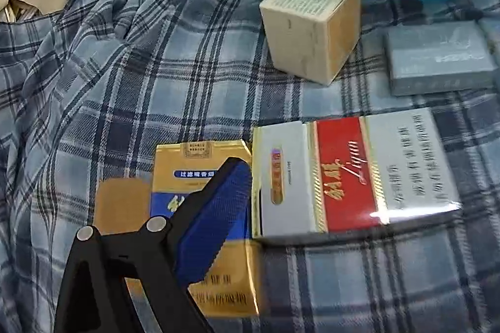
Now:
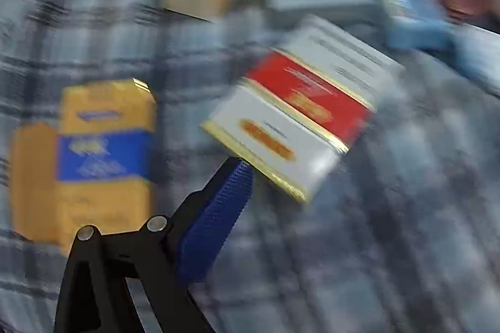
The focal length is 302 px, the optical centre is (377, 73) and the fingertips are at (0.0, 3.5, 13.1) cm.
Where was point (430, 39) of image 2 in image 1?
out of view
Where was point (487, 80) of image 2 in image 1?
out of view
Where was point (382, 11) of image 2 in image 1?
out of view
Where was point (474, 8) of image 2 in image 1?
out of view
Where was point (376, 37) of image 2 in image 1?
[499, 106]
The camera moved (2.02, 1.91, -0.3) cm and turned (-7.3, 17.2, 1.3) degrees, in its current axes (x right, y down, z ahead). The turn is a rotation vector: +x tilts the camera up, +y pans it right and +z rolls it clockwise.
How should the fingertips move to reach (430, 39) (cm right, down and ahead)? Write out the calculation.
Same point in image 1: out of view, so can't triangulate
Depth ≈ 19.8 cm
Right of the camera = (x - centre x) · depth / focal length = (430 - 377) · 19.8 / 302 = 3.5 cm
Down from the camera = (y - centre y) · depth / focal length = (39 - 73) · 19.8 / 302 = -2.2 cm
Offset = (right, down, depth) - fingertips = (3.5, -2.2, 19.8) - (0.0, 3.5, 13.1) = (3.5, -5.7, 6.7) cm
Between the fingers? no
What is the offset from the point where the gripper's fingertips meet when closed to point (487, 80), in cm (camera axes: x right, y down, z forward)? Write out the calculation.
Same point in image 1: out of view, so can't triangulate
Depth ≈ 18.7 cm
Right of the camera ≈ 7.2 cm
Down from the camera ≈ 0.4 cm
Offset = (right, down, depth) - fingertips = (7.2, 0.4, 18.7) - (0.0, 3.5, 13.1) = (7.2, -3.1, 5.6) cm
Between the fingers? no
